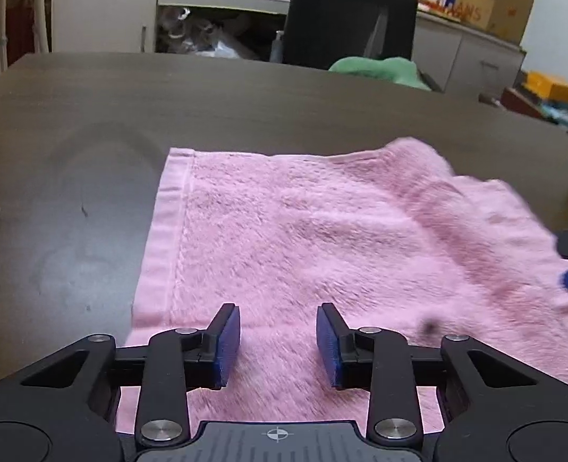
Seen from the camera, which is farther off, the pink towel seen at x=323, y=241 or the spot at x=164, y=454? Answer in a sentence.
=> Of the pink towel seen at x=323, y=241 and the spot at x=164, y=454, the more distant from the viewpoint is the pink towel seen at x=323, y=241.
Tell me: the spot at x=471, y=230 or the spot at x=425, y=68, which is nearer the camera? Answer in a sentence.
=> Looking at the spot at x=471, y=230 and the spot at x=425, y=68, the camera sits closer to the spot at x=471, y=230.
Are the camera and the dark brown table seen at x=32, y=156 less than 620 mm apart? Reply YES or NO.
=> YES
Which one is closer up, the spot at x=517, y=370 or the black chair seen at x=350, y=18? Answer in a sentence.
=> Between the spot at x=517, y=370 and the black chair seen at x=350, y=18, the one more in the foreground is the spot at x=517, y=370.
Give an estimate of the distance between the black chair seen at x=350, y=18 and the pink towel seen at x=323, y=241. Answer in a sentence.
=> distance from the black chair seen at x=350, y=18 to the pink towel seen at x=323, y=241 is roughly 1249 mm
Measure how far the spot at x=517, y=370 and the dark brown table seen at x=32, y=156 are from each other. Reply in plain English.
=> Straight-line distance, the spot at x=517, y=370 to the dark brown table seen at x=32, y=156: 320 mm.
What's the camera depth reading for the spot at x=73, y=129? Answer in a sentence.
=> The distance from the camera to the spot at x=73, y=129 comes out to 296 mm.
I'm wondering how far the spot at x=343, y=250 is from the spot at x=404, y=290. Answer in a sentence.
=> The Euclidean distance from the spot at x=404, y=290 to the spot at x=343, y=250 measures 43 mm.
